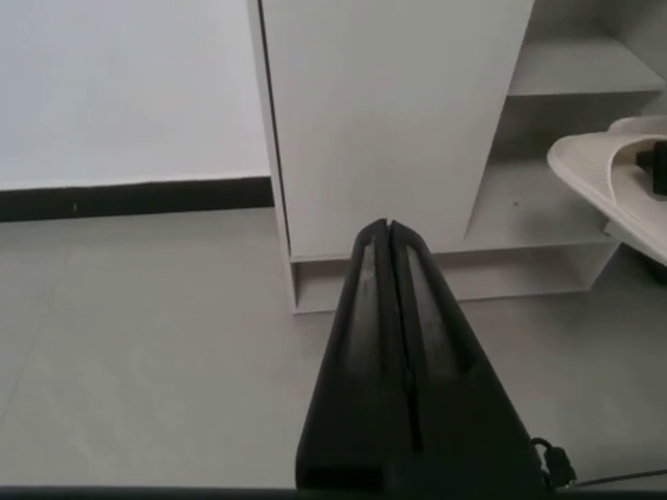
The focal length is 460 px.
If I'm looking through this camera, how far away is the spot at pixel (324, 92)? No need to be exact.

13 in

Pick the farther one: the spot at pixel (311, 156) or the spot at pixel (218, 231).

The spot at pixel (218, 231)

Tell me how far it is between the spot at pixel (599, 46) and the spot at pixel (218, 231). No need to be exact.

19 in

